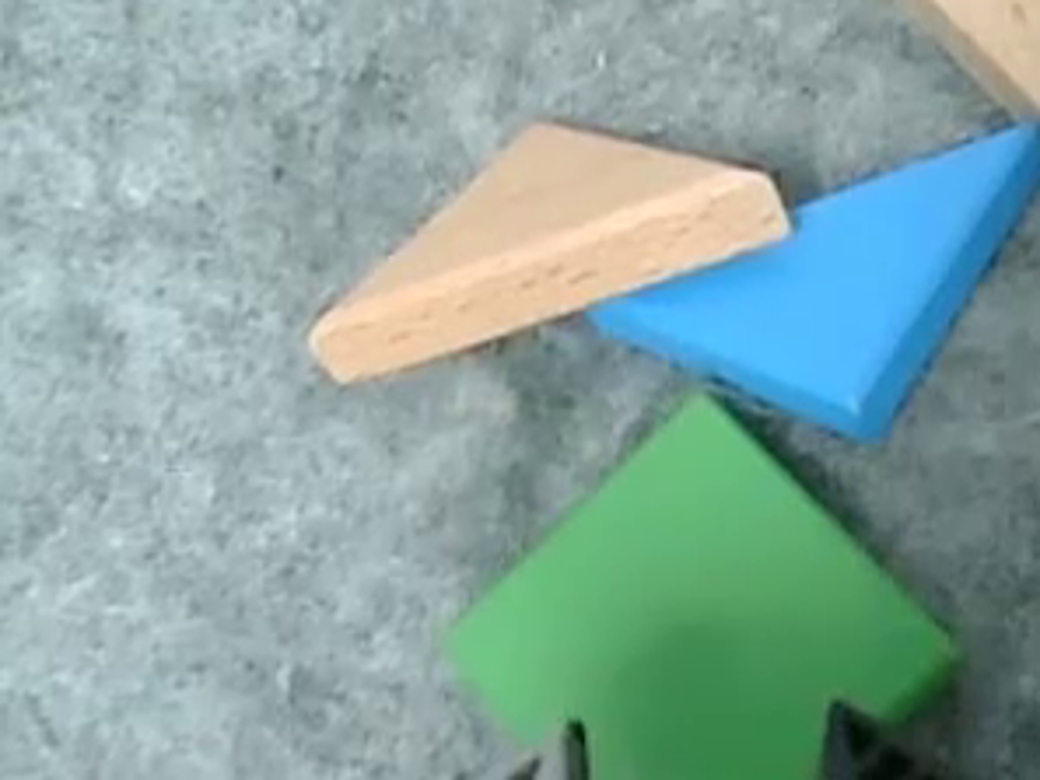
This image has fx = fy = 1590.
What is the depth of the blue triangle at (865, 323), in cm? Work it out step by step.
True span ≈ 2.0 cm
Edge pixels: (805, 203), (905, 403)
Apparent span = sqrt((905 - 805)^2 + (403 - 203)^2) = 224 px
Distance = focal length * true span / apparent span = 1590 * 2.0 / 224 = 14.2 cm
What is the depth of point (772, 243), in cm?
13.8
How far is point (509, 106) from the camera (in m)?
0.156
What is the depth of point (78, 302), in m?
0.162
